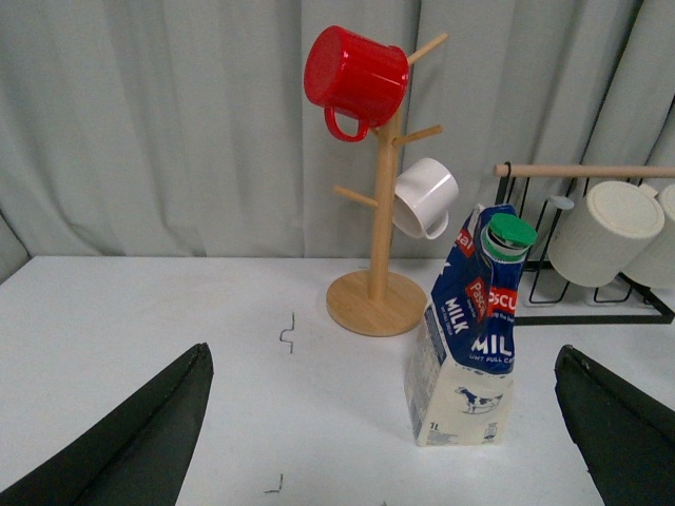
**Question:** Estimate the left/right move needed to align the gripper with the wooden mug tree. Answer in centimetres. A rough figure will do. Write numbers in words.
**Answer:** four centimetres to the right

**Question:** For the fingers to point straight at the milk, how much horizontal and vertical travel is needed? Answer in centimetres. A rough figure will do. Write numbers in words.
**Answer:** eight centimetres to the right, thirteen centimetres down

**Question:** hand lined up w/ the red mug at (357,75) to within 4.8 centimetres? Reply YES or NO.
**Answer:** YES

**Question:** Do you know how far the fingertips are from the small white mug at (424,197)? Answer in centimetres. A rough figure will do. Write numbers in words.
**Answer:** thirty-eight centimetres

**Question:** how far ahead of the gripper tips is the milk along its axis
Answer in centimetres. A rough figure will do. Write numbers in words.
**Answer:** fourteen centimetres

